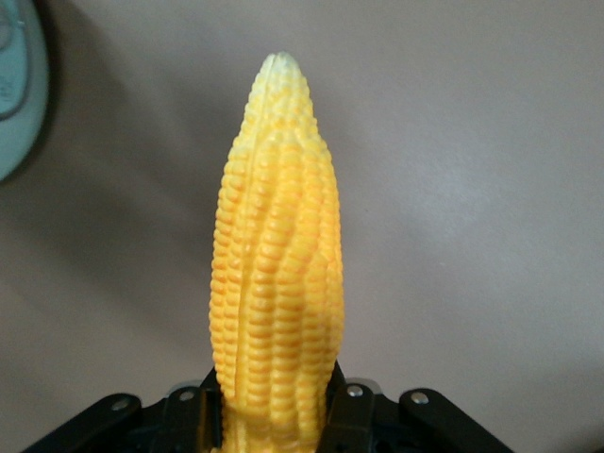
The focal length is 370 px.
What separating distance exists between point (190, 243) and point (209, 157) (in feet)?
0.265

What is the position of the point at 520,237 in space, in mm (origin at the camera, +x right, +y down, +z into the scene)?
(178, 8, 299)

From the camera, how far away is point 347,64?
28.0cm

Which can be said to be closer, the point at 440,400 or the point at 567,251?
the point at 440,400

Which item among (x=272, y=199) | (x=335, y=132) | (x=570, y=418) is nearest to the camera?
(x=272, y=199)

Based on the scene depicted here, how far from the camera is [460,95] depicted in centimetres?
27.7

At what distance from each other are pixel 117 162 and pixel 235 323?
27.0 cm

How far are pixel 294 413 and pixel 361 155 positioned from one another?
22.6 centimetres

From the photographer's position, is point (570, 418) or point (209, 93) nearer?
point (209, 93)

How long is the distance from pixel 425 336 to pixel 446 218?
0.361 ft

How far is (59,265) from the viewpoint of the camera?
1.145ft

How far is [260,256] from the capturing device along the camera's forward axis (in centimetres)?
10.1

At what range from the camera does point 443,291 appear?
317 mm

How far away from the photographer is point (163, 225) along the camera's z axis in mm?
328

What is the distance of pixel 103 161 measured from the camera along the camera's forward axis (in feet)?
1.045

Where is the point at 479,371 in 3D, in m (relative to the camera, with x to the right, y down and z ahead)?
(0.161, 0.132, 0.333)

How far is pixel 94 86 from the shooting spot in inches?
11.91
